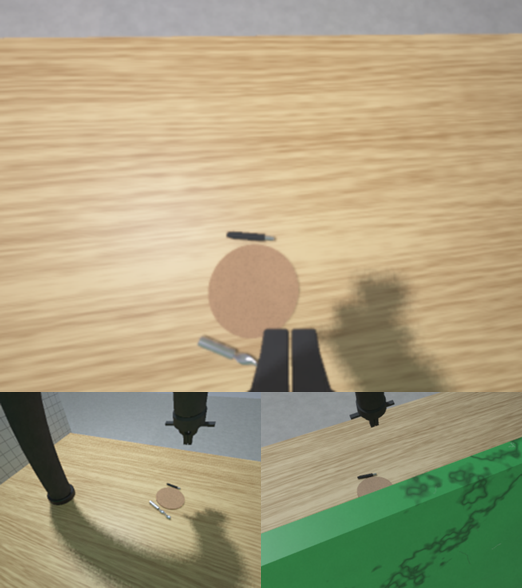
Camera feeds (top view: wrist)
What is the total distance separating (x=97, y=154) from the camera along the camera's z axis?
314mm

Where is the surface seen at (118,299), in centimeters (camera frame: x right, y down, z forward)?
(-13.9, 10.2, 28.4)

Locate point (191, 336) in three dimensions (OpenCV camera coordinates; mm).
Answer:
(-67, 140, 278)

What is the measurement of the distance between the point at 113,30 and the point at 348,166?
4.731 feet

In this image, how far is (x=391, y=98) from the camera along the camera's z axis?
34.3 centimetres

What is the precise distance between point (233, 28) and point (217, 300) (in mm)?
1397

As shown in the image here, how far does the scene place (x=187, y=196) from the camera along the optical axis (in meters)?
0.31

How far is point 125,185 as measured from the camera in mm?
308

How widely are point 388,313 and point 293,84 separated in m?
0.29

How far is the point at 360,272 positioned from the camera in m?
0.29

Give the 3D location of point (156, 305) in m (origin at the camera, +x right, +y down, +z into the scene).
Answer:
(-0.104, 0.110, 0.283)

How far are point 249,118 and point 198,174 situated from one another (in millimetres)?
90

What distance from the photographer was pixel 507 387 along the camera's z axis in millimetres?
274

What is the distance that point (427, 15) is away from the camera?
1410 mm

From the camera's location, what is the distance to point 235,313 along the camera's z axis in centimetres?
28.0

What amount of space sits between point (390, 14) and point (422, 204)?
1.54 metres

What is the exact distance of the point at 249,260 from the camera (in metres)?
0.29
